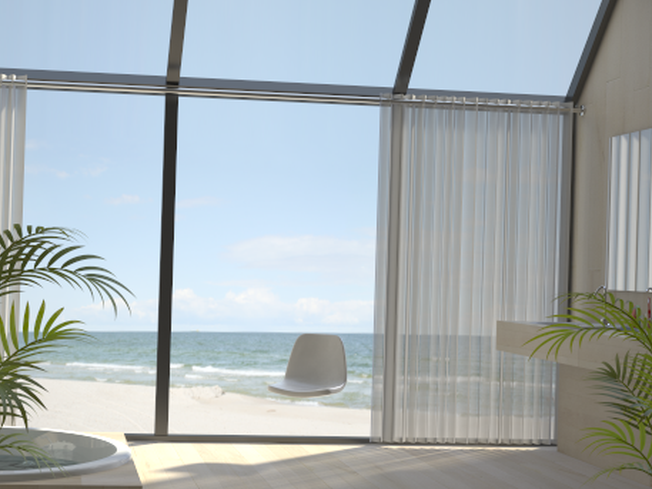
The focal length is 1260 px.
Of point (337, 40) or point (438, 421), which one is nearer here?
point (438, 421)

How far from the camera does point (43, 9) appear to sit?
56.5ft

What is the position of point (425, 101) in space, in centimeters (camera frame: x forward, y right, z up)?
(759, 59, 85)

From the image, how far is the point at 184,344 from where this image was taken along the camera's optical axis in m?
17.6

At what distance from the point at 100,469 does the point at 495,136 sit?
3399 millimetres

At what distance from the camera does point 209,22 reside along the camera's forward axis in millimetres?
17758

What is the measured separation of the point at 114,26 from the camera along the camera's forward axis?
1751 centimetres

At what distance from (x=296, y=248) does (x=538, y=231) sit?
401 inches

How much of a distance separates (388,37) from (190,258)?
418 cm

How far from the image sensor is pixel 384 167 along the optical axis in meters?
7.55

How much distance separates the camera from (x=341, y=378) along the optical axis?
7155 millimetres

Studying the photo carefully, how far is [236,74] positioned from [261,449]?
11.2 m

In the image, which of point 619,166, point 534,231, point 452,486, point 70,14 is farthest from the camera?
point 70,14

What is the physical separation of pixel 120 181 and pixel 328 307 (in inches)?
134

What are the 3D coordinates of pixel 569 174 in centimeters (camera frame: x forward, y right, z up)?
(776, 146, 42)

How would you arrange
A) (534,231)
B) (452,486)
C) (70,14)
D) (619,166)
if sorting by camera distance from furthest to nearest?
(70,14)
(534,231)
(619,166)
(452,486)

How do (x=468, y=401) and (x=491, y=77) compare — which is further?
(x=491, y=77)

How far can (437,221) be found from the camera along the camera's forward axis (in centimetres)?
763

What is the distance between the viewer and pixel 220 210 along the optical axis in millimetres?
17743

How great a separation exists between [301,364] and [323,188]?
35.1 ft

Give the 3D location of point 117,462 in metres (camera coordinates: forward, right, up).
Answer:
(5.63, -0.94, -0.98)

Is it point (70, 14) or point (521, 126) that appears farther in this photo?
point (70, 14)

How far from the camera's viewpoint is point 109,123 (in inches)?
688
